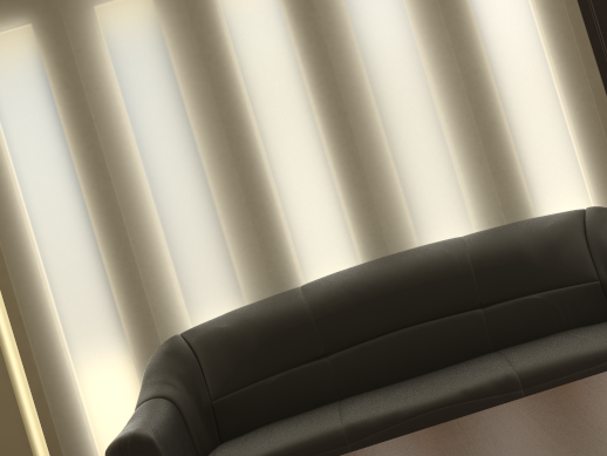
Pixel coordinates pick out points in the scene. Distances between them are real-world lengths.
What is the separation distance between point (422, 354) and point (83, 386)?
1566 millimetres

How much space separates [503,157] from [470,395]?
4.57 ft

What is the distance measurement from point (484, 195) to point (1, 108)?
222 cm

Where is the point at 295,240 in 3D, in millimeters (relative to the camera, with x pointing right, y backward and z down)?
(-33, -4734, 57)

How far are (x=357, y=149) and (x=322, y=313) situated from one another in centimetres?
82

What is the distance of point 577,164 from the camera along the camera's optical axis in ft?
15.4

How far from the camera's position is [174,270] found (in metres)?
4.75

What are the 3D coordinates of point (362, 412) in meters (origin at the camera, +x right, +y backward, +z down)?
(0.22, -3.80, 0.66)

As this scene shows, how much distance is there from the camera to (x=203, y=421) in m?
4.31

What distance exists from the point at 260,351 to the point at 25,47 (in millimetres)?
1756

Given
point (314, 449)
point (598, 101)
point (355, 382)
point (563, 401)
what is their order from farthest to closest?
point (598, 101)
point (355, 382)
point (314, 449)
point (563, 401)

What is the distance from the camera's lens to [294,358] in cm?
432

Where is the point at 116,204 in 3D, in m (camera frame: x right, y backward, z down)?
(-0.84, -4.75, -0.11)

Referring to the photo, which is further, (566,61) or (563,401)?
(566,61)

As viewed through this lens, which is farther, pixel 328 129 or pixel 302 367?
pixel 328 129

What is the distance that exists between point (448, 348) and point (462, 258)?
1.25ft

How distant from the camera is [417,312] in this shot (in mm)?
4300

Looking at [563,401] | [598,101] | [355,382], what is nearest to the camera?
[563,401]

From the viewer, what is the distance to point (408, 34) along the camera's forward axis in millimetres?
4691

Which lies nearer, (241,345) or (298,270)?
(241,345)

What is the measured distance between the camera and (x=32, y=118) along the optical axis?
4.76 metres

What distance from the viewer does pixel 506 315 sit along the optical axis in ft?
14.0

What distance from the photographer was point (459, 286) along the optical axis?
429 cm
